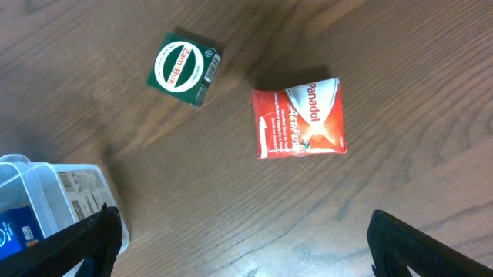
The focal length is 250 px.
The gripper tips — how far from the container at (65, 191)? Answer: About 22.9 centimetres
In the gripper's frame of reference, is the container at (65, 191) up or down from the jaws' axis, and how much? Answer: Down by 7.7 centimetres
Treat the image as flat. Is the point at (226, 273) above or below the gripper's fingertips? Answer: Below
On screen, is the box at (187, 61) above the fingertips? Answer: Yes
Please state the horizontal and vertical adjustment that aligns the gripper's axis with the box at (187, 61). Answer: Left by 6.1 centimetres and up by 3.4 centimetres
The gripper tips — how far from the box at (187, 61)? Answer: About 21.4 centimetres
